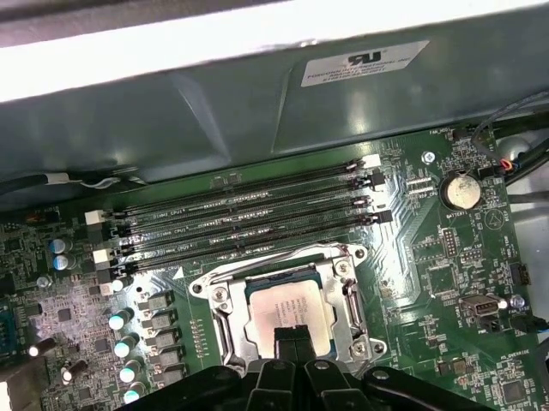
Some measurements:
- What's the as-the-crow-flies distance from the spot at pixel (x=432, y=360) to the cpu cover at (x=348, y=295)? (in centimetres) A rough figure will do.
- 7 cm
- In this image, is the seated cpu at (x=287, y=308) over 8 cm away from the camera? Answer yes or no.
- yes
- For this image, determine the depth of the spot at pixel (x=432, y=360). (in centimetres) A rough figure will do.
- 20 cm
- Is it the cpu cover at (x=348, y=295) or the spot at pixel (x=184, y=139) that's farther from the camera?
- the cpu cover at (x=348, y=295)
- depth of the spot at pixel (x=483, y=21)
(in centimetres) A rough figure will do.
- 5 cm
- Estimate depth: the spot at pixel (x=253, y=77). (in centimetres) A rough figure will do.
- 8 cm
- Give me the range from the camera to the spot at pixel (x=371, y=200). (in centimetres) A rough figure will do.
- 18 cm
